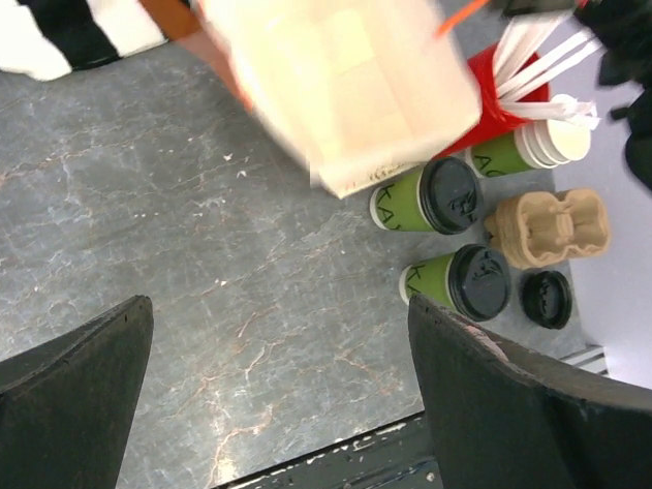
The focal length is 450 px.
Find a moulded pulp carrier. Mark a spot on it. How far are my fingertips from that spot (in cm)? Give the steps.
Where the fingertips would meet: at (278, 305), depth ≈ 14.9 cm
Moulded pulp carrier: at (549, 227), depth ≈ 66.1 cm
Ahead = object depth - fingertip depth = 66.1 - 14.9 = 51.2 cm
Right of the fingertips ≈ 39.6 cm
Down from the fingertips ≈ -5.1 cm
Distance = √(ahead² + right² + down²) = √(51.2² + 39.6² + (-5.1)²) = 64.9 cm
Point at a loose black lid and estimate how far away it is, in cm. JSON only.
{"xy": [549, 300], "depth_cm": 70.8}
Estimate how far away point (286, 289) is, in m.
0.526
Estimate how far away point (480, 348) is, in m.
0.096
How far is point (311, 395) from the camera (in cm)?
52.6
